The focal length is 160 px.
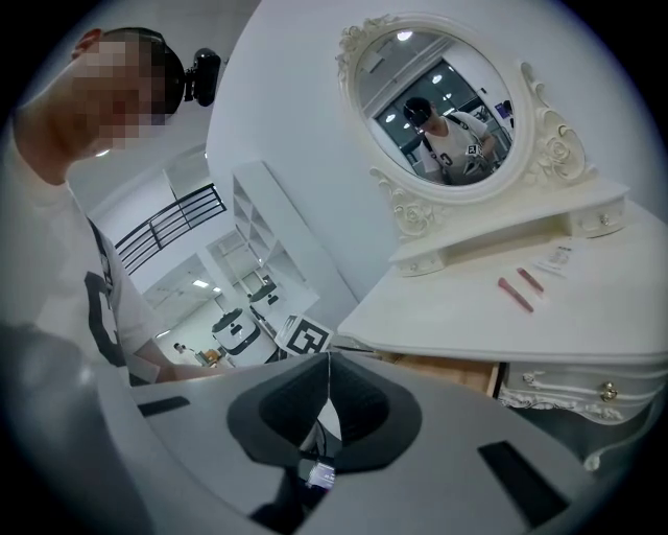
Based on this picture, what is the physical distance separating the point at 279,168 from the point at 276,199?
0.224 m

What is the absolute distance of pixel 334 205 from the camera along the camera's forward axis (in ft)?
2.787

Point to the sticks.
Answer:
[515, 294]

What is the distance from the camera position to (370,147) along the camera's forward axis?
473mm

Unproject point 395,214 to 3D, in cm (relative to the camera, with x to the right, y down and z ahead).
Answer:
(25.6, -24.2, 57.3)

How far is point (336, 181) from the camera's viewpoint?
0.735 m

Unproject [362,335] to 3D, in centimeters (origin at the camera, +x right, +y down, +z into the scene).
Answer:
(9.5, 17.5, 44.0)

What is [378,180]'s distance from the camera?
533mm

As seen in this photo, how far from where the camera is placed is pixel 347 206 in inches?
31.22

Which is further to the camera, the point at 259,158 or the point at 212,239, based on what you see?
the point at 212,239

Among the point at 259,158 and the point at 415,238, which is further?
the point at 259,158

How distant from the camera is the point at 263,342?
6.599 ft

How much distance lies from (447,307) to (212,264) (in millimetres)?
3327

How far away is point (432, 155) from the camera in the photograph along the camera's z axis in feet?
1.258

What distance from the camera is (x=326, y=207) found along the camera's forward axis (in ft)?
2.975

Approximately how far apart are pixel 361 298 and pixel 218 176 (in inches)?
114.07

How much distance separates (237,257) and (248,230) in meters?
2.900

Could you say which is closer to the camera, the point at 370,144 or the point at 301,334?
the point at 301,334
